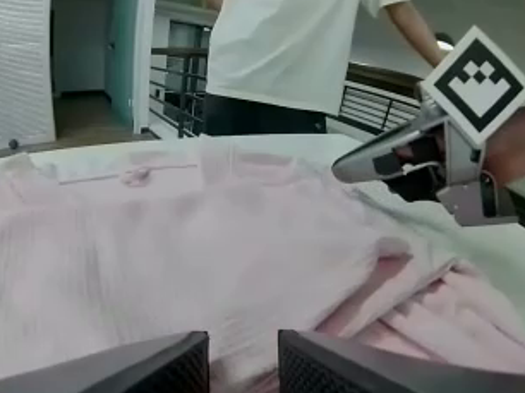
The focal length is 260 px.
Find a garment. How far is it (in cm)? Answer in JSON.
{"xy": [229, 117], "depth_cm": 73.6}
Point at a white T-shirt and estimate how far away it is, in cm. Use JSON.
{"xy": [278, 52], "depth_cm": 62.9}
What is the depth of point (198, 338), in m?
0.102
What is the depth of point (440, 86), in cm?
15.7
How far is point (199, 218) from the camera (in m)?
0.235
